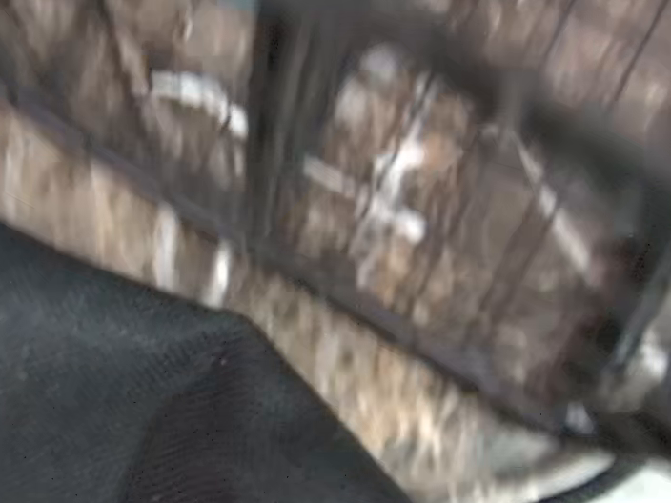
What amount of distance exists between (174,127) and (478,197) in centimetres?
5.2

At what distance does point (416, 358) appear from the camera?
0.357 feet

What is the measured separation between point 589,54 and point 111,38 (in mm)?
82

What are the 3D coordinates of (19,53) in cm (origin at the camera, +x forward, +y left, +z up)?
(10.9, 5.5, 3.1)

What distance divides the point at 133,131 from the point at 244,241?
2.6 cm

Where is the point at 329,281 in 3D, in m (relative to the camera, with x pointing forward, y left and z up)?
(0.107, 0.002, -0.005)

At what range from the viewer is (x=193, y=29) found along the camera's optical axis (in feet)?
0.373

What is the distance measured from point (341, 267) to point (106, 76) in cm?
5.0

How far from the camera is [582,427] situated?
0.356ft

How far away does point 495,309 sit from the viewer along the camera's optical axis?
0.112 metres

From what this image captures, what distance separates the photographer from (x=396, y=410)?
106 millimetres

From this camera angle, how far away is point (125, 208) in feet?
0.351

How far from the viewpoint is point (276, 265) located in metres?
0.107

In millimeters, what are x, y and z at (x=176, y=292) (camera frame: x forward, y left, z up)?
(105, 27, -7)

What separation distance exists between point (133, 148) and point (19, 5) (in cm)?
3.1

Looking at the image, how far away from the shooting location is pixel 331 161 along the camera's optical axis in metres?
0.114

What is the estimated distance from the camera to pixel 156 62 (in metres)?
0.112
